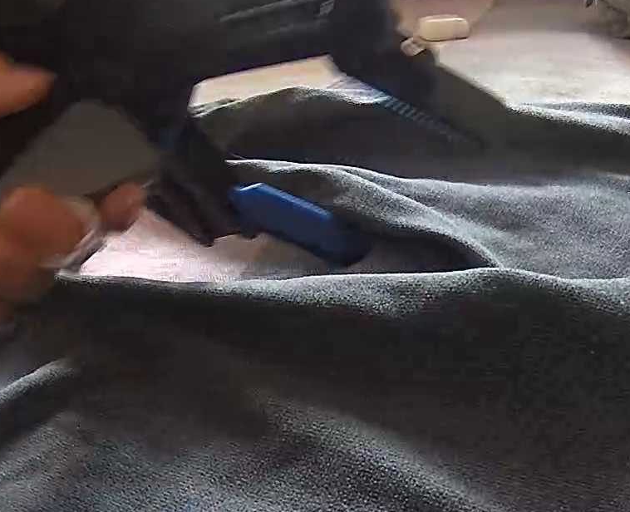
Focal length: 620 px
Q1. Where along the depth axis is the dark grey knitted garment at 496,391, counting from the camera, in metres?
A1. Maybe 0.173 m.

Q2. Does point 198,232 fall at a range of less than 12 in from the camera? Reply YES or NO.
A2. YES.

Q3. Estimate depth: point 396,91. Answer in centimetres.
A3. 15.6 cm.

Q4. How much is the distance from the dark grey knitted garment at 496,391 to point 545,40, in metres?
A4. It's about 0.457 m.

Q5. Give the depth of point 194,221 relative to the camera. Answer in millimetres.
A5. The camera is 239 mm from point 194,221.

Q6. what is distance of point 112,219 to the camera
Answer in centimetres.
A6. Around 17.7 cm.

